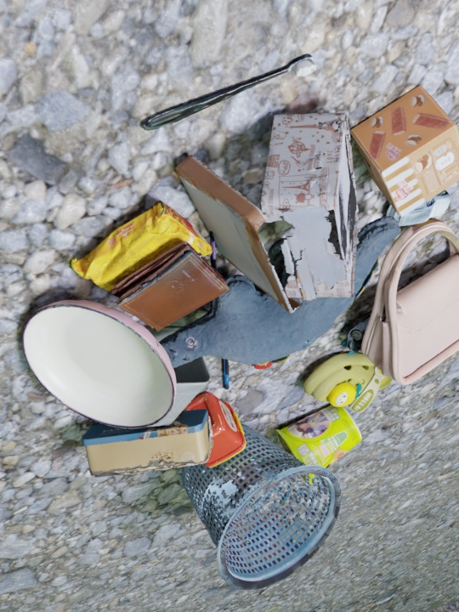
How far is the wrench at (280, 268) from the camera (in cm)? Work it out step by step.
Edges: (282, 239), (265, 369)
Real size across the view ≈ 18.0 cm
Size in pixels = √((282 - 265)² + (369 - 239)²) = 131 px
Focal length ≈ 780 px
Depth = focal length × real size / size in pixels = 780 × 18.0 / 131 = 107.2 cm
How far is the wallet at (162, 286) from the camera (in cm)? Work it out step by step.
Edges: (127, 313), (208, 261)
Real size across the view ≈ 10.7 cm
Size in pixels = √((208 - 127)² + (313 - 261)²) = 96 px
Depth = focal length × real size / size in pixels = 780 × 10.7 / 96 = 86.9 cm
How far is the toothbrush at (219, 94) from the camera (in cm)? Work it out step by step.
Edges: (140, 127), (312, 59)
Real size across the view ≈ 17.9 cm
Size in pixels = √((312 - 140)² + (127 - 59)²) = 185 px
Depth = focal length × real size / size in pixels = 780 × 17.9 / 185 = 75.5 cm
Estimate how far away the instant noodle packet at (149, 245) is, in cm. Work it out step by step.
Edges: (71, 268), (191, 225)
Real size across the view ≈ 14.0 cm
Size in pixels = √((191 - 71)² + (268 - 225)²) = 127 px
Depth = focal length × real size / size in pixels = 780 × 14.0 / 127 = 86.0 cm
